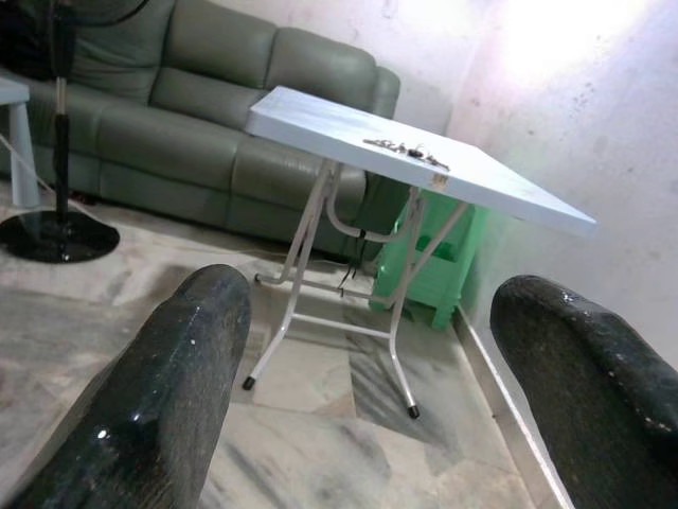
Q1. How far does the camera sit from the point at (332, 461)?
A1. 1033mm

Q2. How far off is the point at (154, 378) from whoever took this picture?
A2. 60mm

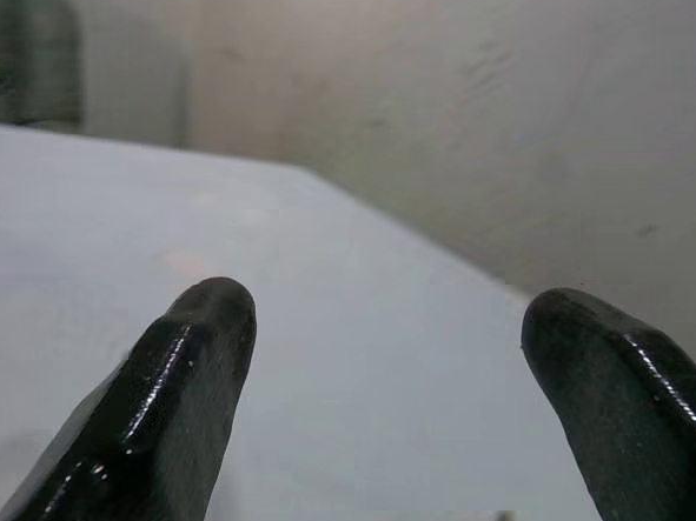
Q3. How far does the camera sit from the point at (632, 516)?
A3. 68mm

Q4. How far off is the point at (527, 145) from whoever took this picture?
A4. 838mm

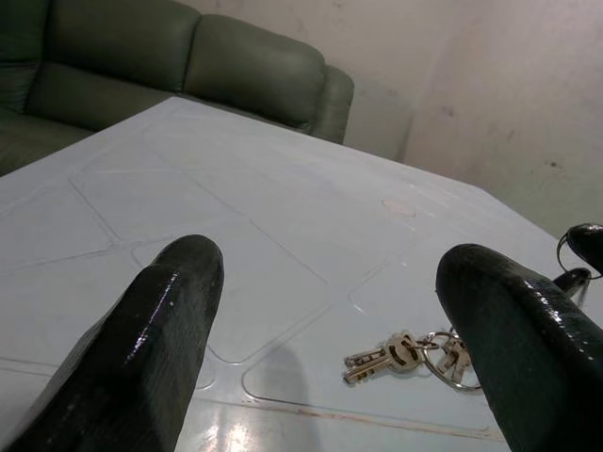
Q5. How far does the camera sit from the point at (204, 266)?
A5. 89mm

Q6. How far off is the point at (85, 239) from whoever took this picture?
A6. 227mm

